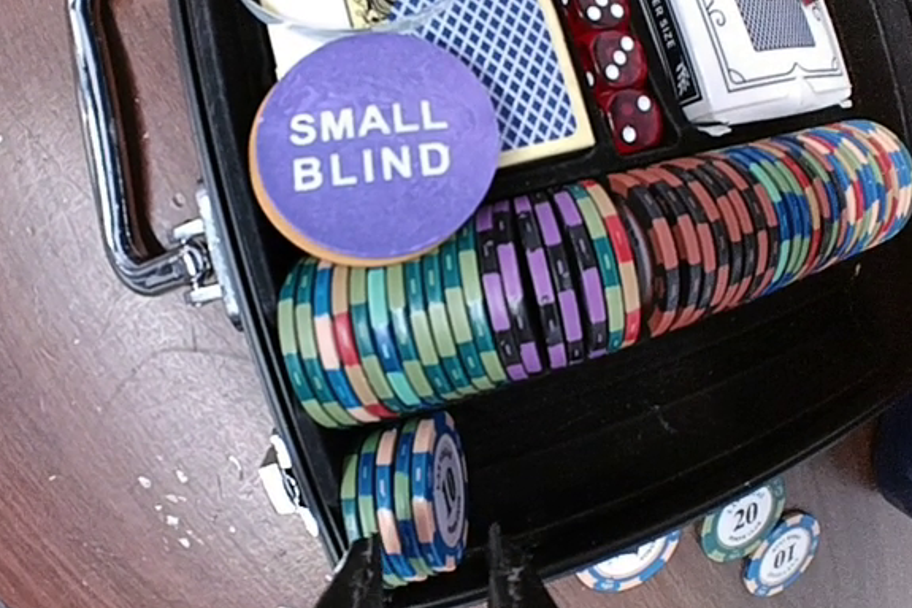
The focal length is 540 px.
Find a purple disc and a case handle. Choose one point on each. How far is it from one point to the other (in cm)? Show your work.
Purple disc: at (375, 145), depth ≈ 9.8 cm
Case handle: at (149, 267), depth ≈ 11.8 cm
Difference in the image plane ≈ 6.1 cm
Depth difference = 11.8 − 9.8 = 2.0 cm
Straight-line distance = √(difference in the image plane² + depth difference²) = √(6.1² + 2.0²) = 6.4 cm
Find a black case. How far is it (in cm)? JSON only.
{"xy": [597, 457], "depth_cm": 14.1}
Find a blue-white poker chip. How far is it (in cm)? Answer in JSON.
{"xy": [632, 569], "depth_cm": 15.7}
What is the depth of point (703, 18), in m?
0.12
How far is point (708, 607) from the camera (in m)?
0.17
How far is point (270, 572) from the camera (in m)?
0.15
